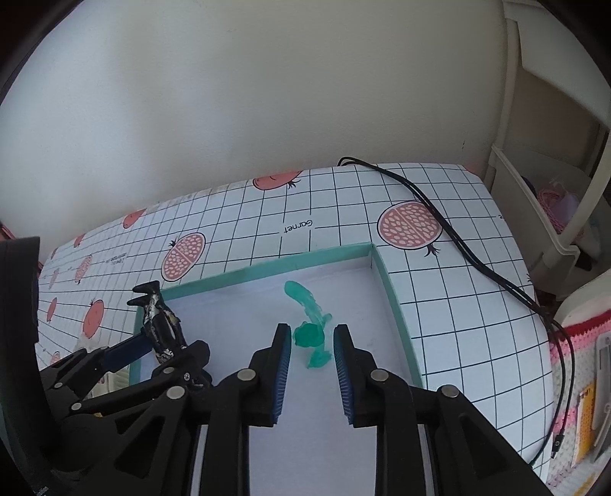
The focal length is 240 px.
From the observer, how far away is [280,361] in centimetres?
8.6

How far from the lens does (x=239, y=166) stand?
0.371 m

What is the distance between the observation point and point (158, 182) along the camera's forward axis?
387 mm

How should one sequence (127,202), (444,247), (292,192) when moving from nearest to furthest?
(444,247)
(292,192)
(127,202)

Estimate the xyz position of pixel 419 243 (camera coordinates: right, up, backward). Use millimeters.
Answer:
(103, 25, -204)

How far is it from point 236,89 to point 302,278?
29.3cm

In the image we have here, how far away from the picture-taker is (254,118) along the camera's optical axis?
0.297m

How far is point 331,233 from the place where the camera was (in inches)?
9.03

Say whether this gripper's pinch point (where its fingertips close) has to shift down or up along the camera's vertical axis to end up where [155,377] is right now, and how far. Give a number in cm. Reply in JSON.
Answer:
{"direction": "down", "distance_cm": 2.1}

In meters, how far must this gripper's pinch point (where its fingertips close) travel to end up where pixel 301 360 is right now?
0.050

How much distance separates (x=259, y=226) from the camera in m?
0.254

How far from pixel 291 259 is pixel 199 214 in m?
0.189

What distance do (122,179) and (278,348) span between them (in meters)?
0.539

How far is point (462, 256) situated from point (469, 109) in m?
0.264

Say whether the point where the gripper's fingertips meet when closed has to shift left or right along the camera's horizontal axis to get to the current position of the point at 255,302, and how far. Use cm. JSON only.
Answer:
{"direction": "left", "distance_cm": 4.9}

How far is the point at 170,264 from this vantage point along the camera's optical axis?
0.834 ft

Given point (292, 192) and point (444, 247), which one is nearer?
point (444, 247)

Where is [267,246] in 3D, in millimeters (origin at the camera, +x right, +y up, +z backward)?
(-44, 23, -236)

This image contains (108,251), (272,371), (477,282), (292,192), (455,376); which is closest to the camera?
(272,371)

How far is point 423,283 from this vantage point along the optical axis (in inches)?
7.19

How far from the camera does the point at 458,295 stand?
0.557 feet

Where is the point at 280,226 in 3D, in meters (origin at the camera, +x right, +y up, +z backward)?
(-0.031, 0.046, -0.247)

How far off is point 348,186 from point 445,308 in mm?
173

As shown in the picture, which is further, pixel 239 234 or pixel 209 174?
pixel 209 174

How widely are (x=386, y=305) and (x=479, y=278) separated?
0.319 feet

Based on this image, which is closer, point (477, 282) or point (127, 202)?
point (477, 282)

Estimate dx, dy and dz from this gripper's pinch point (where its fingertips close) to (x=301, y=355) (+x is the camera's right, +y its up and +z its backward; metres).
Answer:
(-0.008, -0.028, -0.039)
